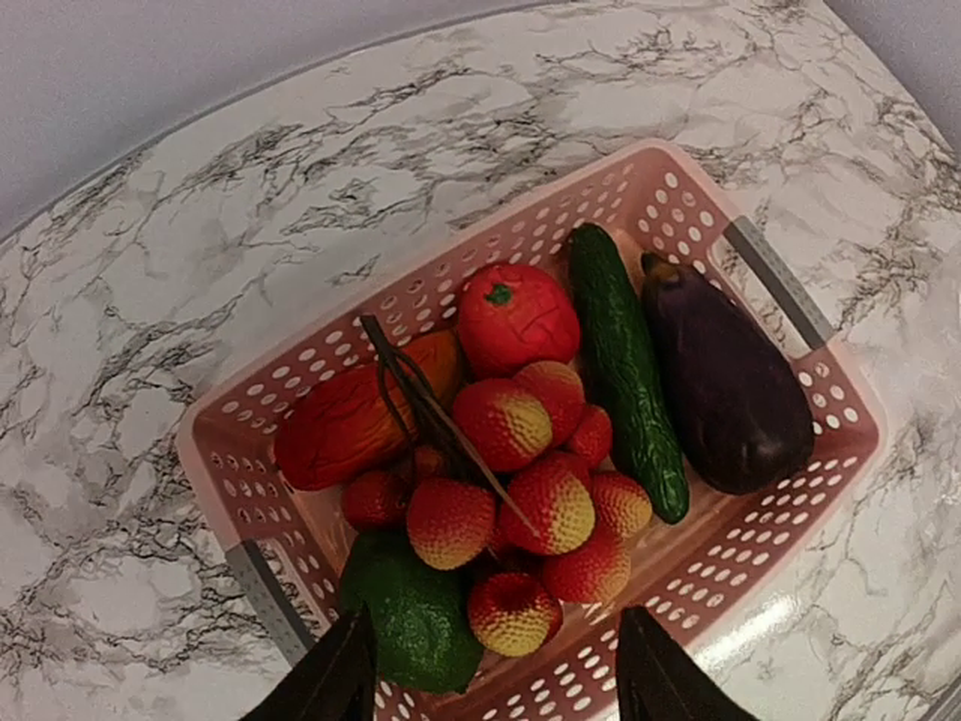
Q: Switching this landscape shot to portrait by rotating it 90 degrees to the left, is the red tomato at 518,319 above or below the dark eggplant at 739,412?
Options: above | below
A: below
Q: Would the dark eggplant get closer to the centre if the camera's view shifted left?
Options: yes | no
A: no
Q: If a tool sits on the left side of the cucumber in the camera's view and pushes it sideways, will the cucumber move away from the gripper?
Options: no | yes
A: yes
